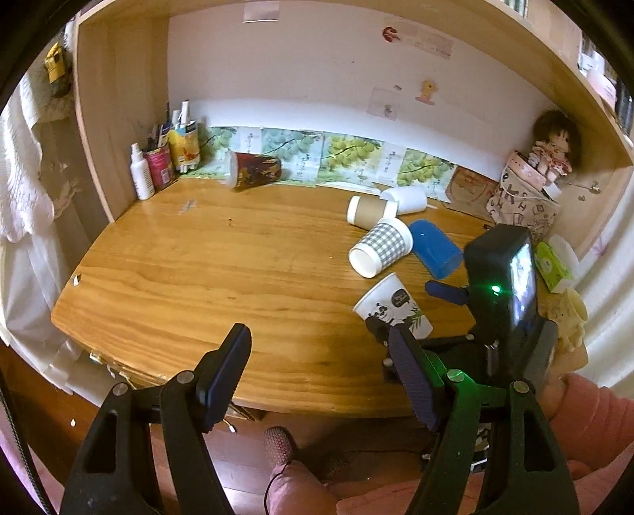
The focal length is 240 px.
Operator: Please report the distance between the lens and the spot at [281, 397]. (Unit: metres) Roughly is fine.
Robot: 0.24
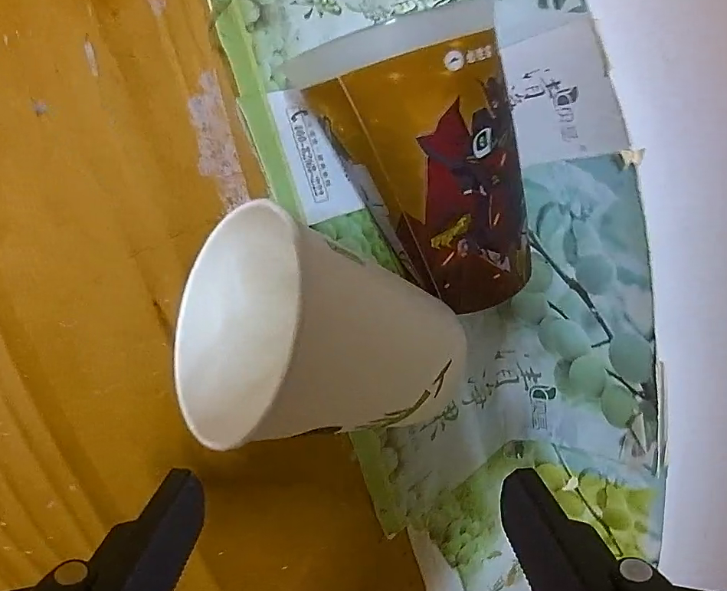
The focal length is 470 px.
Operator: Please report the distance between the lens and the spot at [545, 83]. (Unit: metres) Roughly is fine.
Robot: 0.18
